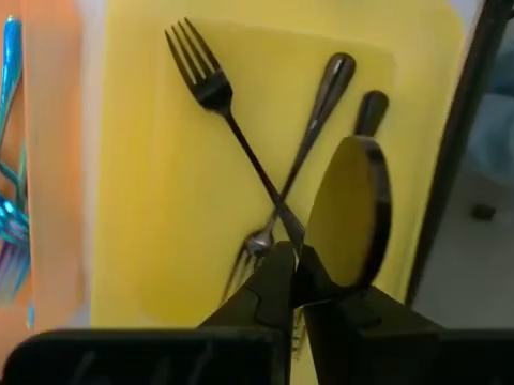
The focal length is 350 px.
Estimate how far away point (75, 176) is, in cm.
25.5
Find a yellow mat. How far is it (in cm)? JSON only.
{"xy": [145, 160], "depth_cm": 25.4}
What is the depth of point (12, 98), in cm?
24.2
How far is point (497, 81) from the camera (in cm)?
66.6
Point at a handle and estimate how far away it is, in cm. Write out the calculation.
Position in the image: (371, 109)
Opposite edges: (358, 110), (383, 116)
Apparent size = √((383 - 358)² + (116 - 110)²) = 26 px
Actual size ≈ 1.8 cm
Depth = focal length · actual size / apparent size = 350 · 1.8 / 26 = 24.2 cm
